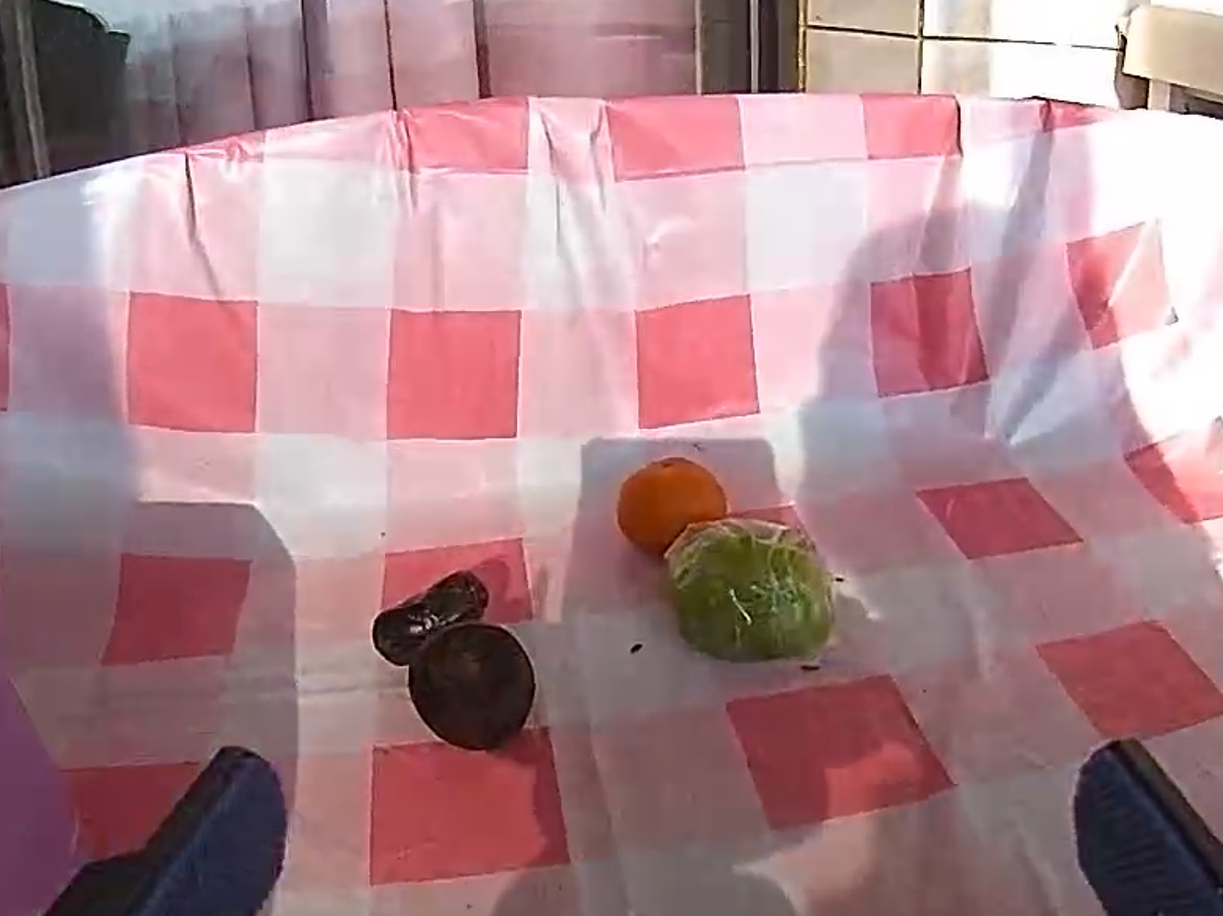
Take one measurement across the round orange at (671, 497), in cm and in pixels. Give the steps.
Actual size ~ 4.1 cm
Opposite edges: (621, 530), (711, 472)
Apparent size = sqrt((711 - 621)**2 + (530 - 472)**2) = 107 px
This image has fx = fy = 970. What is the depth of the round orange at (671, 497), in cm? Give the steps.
Distance from the camera = focal length * actual size / apparent size = 970 * 4.1 / 107 = 37.2 cm
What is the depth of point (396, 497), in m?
0.396
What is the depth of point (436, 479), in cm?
40.2
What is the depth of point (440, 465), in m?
0.402
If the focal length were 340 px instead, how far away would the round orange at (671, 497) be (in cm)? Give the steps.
Distance from the camera = focal length * actual size / apparent size = 340 * 4.1 / 107 = 13.0 cm
